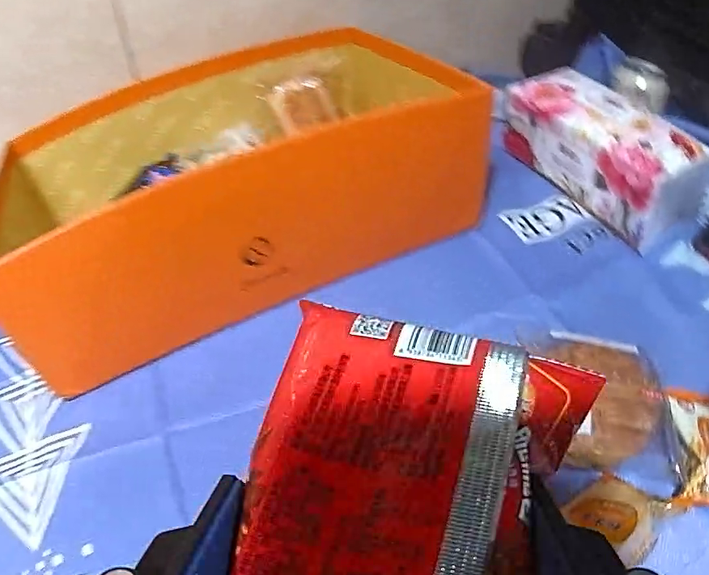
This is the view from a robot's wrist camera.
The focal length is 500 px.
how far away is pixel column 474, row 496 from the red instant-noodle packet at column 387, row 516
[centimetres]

1.9

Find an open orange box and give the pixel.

column 257, row 233

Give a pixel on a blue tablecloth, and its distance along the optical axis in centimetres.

column 144, row 443, 26.4 cm

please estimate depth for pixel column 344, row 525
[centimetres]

9.6

